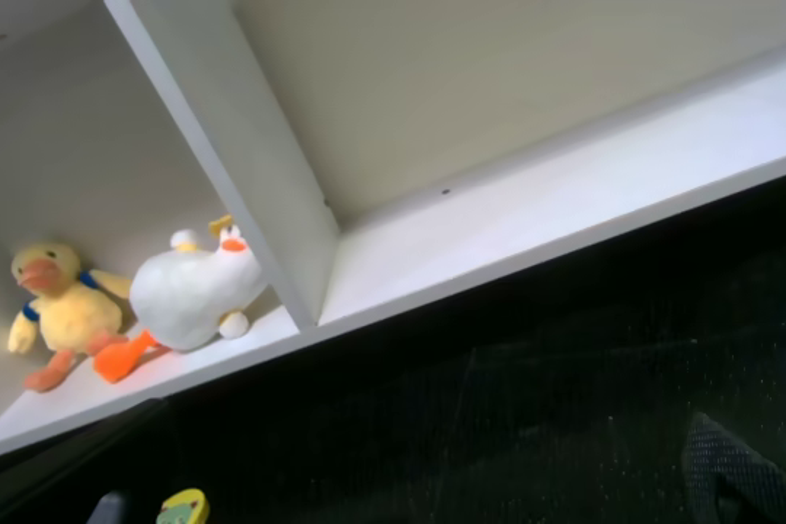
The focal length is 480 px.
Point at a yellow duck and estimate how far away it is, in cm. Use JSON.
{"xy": [74, 313], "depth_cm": 42.9}
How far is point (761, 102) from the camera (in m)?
0.364
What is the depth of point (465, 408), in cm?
33.3
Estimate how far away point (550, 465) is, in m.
0.271
